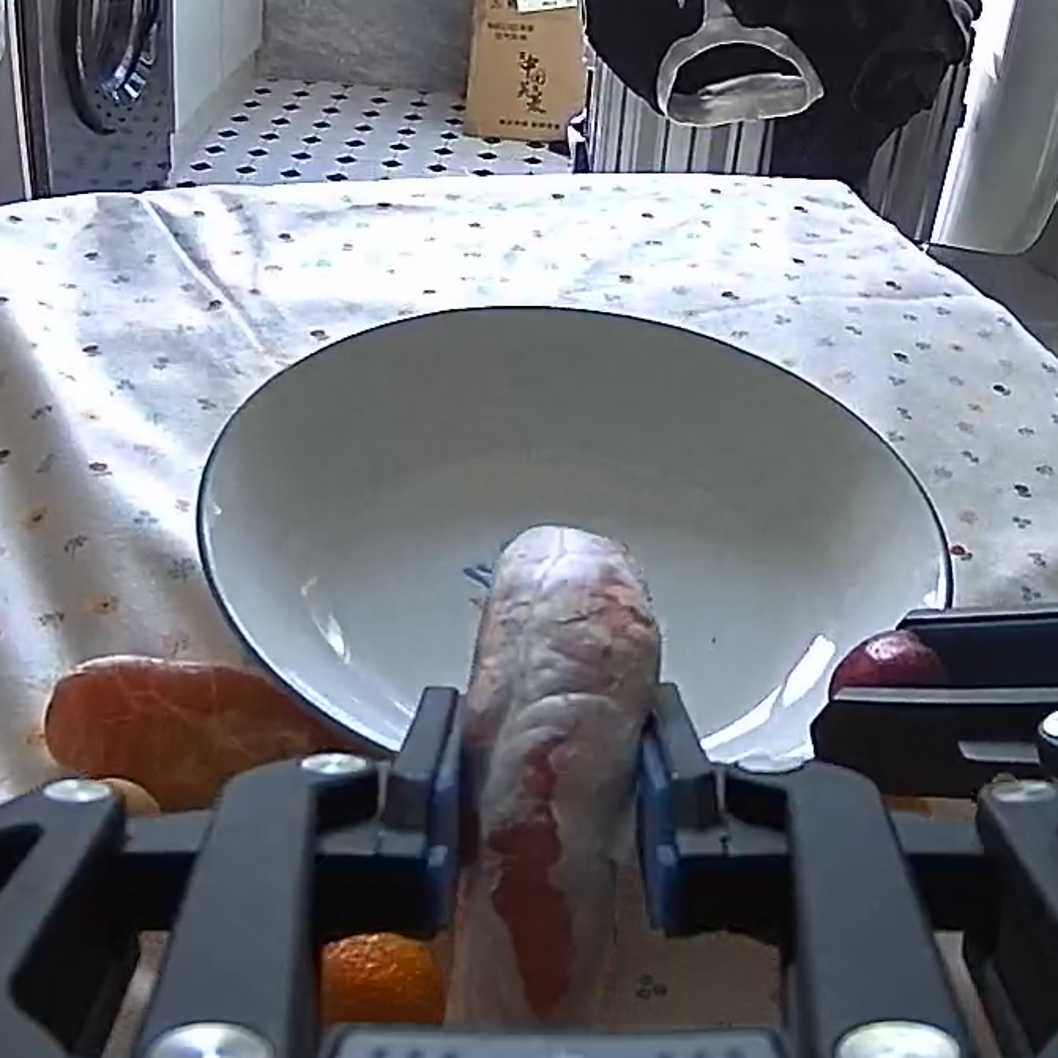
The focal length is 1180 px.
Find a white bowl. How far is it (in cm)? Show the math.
Position in the image: (361, 495)
Endpoints: (198, 514), (946, 549)
Size in the image = sqrt((946 - 198)**2 + (549 - 514)**2) = 749 px
Real size ~ 20.5 cm
Distance = focal length * real size / size in the image = 1180 * 20.5 / 749 = 32.3 cm
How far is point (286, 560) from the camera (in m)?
0.312
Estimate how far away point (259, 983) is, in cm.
6.6
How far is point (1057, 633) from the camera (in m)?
0.191
